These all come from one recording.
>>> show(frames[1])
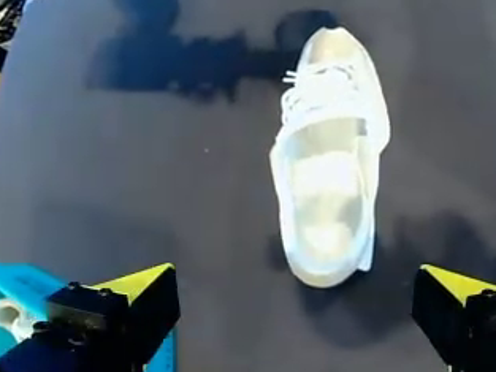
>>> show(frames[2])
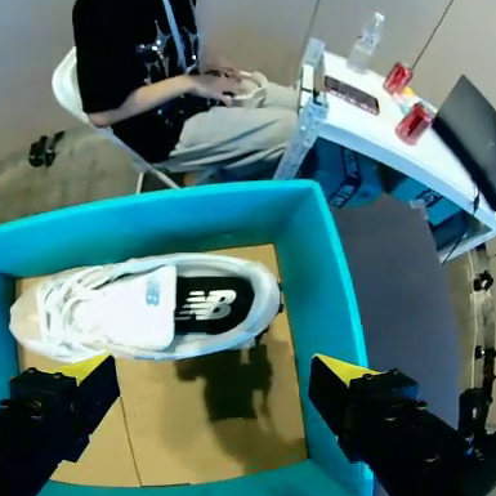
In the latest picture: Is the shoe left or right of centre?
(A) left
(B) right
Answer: (A)
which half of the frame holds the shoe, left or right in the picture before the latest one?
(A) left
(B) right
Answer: (B)
